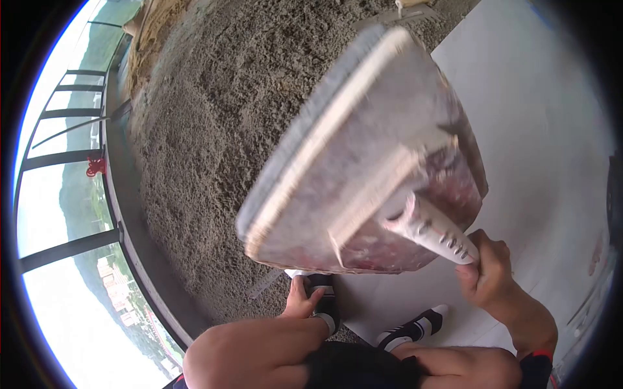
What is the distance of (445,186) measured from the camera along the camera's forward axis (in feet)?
0.34

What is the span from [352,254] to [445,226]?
0.204 feet

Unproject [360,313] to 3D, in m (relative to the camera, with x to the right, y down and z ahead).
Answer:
(0.120, 0.326, 0.500)

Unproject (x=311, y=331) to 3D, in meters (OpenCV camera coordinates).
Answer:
(-0.014, 0.250, 0.321)

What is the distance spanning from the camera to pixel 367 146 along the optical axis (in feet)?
0.29

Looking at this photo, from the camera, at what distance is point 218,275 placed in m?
0.66

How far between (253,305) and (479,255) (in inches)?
28.05

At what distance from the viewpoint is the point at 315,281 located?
0.49m

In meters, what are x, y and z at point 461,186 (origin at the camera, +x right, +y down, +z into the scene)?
(0.097, -0.009, 0.110)

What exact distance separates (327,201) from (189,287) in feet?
3.21

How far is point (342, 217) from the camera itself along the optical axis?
11.6cm

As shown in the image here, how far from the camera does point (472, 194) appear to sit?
0.12 m

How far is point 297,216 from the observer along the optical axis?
0.11 m

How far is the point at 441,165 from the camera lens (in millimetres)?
89

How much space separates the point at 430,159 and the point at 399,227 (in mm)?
38

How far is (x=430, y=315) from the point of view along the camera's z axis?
413 millimetres

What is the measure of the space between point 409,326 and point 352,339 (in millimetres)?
199
